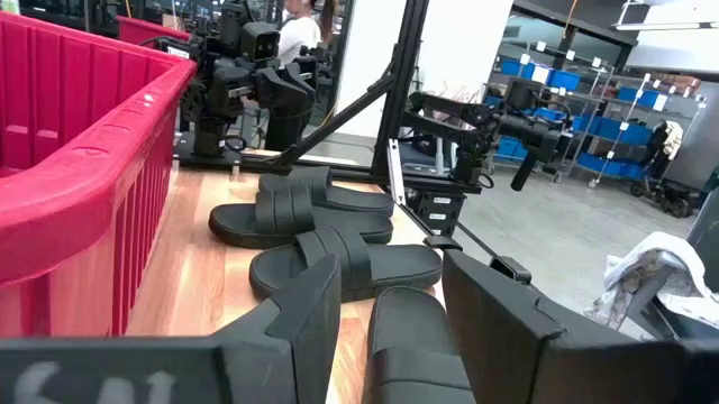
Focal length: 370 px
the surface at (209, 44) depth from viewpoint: 60.8 cm.
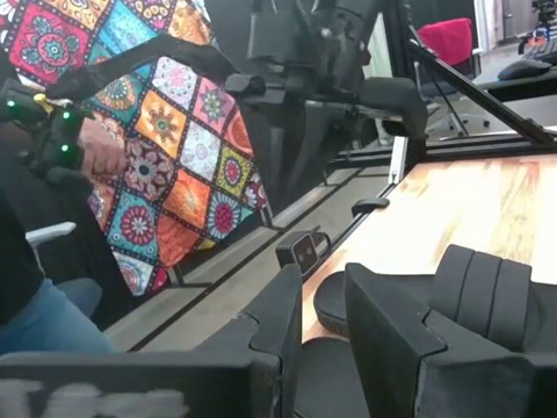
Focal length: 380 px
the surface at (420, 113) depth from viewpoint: 31.8 cm.
